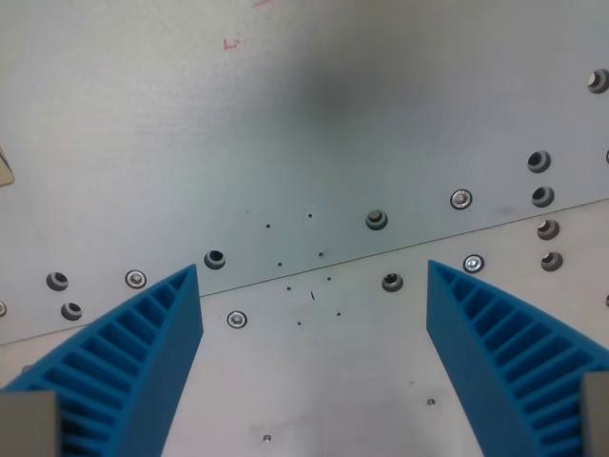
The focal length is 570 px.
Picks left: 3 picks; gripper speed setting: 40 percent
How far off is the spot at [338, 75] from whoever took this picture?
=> 0.431 meters.
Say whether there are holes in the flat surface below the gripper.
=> Yes, there are.
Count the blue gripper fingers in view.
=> Two
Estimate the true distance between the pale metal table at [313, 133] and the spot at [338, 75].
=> 0.047 meters.
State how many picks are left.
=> 3 picks
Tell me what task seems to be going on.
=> No clear task; the gripper is open over a bare surface.
